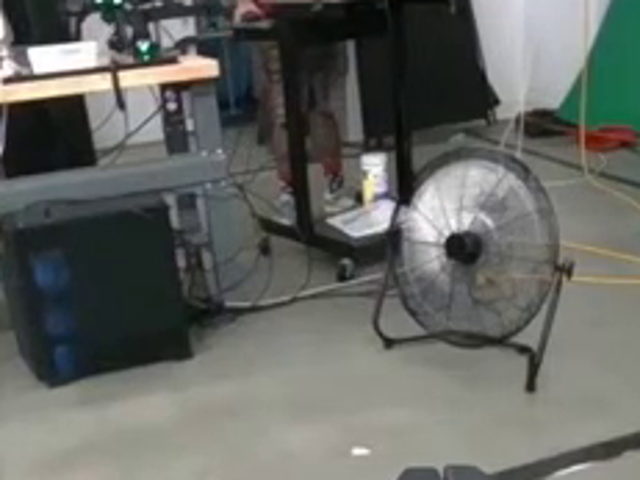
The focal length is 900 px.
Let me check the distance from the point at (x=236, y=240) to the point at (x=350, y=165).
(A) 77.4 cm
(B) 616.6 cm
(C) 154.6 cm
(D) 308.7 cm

(A)

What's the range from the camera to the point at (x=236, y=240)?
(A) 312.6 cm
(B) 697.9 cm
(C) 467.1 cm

(A)

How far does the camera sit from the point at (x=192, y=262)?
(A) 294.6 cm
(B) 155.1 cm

(A)

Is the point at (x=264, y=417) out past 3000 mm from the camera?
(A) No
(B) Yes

(A)

